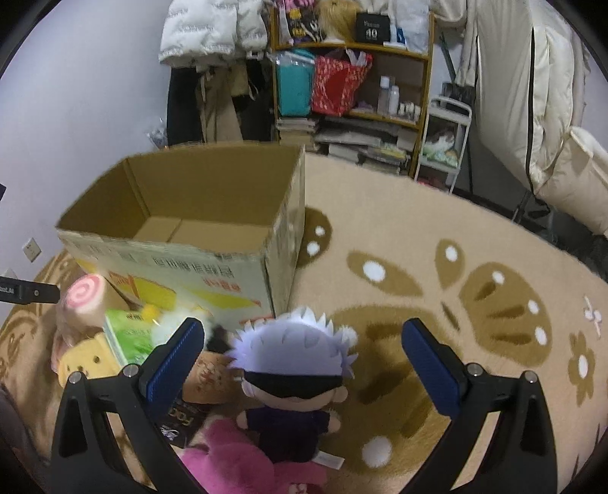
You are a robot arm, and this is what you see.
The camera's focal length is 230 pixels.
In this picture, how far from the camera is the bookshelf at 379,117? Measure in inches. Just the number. 33.4
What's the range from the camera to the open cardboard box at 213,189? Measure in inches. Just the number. 10.1
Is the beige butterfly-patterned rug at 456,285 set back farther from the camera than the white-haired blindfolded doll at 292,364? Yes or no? yes
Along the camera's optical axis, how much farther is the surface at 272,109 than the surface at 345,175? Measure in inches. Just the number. 25.3
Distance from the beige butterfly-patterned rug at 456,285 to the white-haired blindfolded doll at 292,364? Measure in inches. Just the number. 8.3
